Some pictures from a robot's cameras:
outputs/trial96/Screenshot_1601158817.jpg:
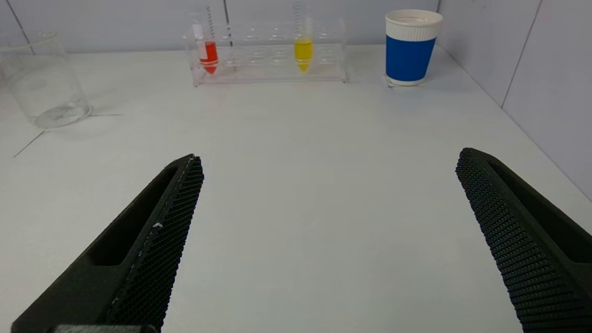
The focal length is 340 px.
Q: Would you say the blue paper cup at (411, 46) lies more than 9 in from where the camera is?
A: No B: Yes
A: B
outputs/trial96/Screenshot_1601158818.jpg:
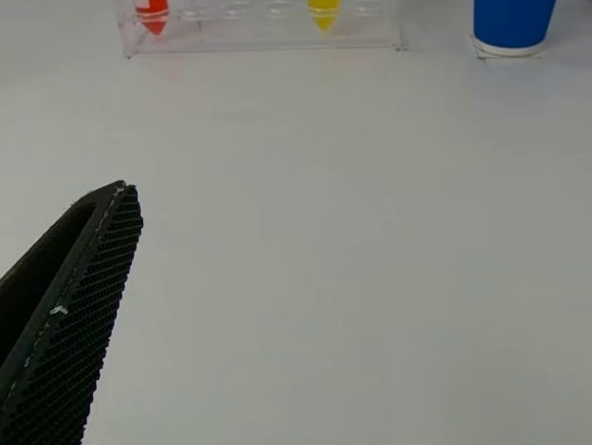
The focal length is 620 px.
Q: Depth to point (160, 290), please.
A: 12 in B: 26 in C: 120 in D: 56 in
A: A
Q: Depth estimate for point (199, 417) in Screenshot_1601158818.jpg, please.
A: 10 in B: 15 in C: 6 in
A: A
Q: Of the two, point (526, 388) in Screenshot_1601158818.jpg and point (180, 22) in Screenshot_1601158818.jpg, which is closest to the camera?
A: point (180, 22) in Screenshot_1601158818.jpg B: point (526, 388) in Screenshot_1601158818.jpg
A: B
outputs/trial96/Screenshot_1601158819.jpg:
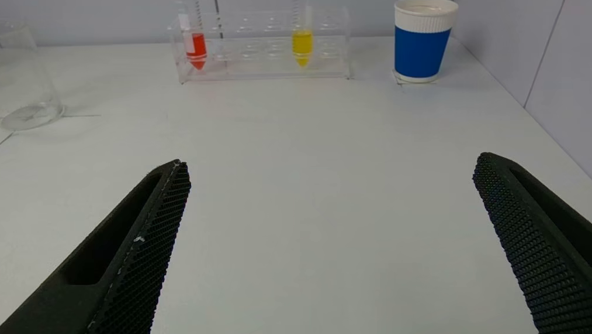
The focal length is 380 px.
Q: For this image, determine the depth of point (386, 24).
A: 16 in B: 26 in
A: B
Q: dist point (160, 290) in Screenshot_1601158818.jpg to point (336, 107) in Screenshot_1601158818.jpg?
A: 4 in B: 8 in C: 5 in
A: B
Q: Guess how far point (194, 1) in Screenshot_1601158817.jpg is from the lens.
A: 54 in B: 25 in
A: B
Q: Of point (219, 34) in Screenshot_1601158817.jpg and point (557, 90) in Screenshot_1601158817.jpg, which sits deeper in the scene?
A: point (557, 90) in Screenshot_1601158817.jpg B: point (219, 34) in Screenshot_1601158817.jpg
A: B
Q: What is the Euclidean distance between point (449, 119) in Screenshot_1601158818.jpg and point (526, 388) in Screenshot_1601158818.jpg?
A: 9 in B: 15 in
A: A
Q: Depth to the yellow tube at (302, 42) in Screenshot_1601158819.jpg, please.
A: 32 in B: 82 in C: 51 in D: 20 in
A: D
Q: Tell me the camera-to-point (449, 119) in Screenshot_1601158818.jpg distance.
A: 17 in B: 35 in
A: A
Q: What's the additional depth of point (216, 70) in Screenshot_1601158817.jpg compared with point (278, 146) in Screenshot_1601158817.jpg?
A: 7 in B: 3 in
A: A
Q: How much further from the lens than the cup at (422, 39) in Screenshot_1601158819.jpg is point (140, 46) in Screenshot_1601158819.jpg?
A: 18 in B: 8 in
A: B
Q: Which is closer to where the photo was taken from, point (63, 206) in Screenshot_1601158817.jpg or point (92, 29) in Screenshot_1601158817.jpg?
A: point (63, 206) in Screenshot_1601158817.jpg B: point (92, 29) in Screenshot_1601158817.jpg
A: A
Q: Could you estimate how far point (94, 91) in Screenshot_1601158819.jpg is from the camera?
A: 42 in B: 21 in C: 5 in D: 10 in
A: B
